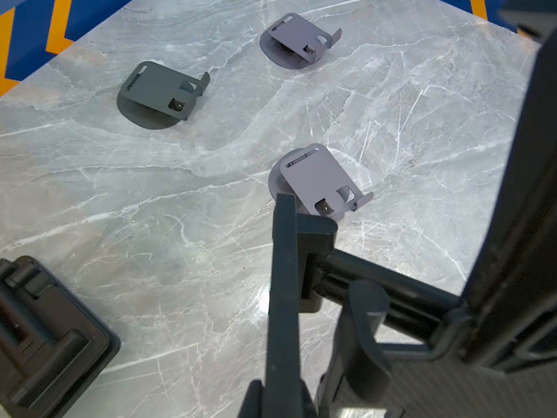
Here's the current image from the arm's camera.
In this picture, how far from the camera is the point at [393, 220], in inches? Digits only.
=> 12.1
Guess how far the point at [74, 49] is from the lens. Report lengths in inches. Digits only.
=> 14.7
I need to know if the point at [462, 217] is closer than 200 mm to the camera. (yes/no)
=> No
